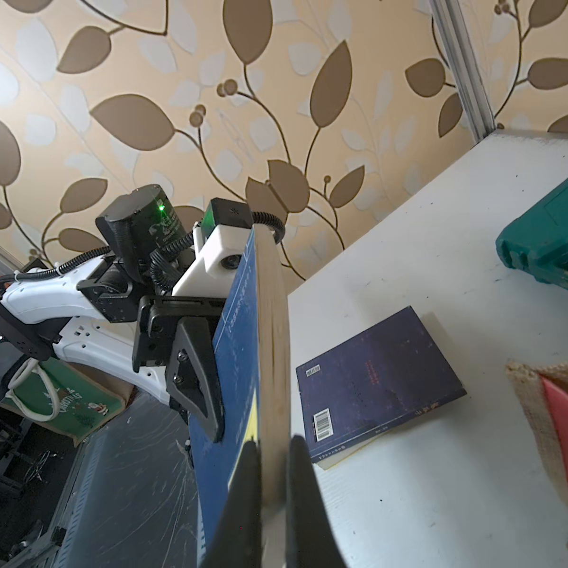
Input: Find the true width of the book at (x=386, y=377). Tell me briefly.
Output: 0.144m wide.
Input: Tell me the distance between the camera and the book at (x=386, y=377). Answer in a sentence.
Output: It's 0.427m away.
Input: What is the real-world size of the book at (x=386, y=377) at its longest? Tell me briefly.
Output: 0.204m, roughly.
